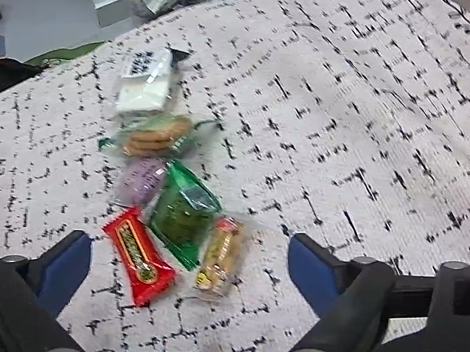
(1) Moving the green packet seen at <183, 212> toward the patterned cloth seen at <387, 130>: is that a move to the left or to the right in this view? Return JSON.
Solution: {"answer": "right"}
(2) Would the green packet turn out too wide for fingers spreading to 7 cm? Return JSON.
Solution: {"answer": false}
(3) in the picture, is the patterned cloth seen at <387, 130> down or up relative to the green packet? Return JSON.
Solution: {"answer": "up"}
